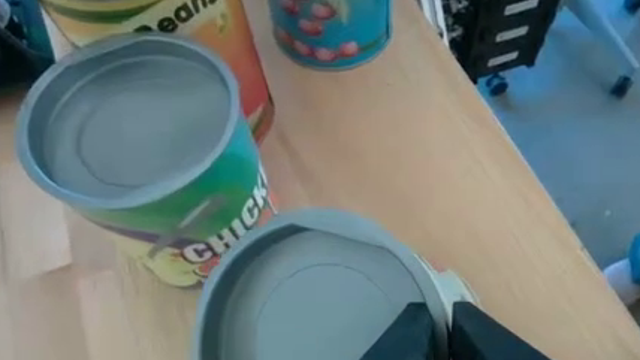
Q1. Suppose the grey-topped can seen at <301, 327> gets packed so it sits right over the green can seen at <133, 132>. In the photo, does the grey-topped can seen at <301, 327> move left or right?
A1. Left.

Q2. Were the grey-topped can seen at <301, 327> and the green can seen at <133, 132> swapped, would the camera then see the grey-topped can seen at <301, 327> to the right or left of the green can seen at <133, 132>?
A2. Left.

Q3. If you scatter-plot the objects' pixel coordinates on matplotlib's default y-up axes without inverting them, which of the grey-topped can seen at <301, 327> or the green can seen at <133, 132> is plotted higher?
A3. The grey-topped can.

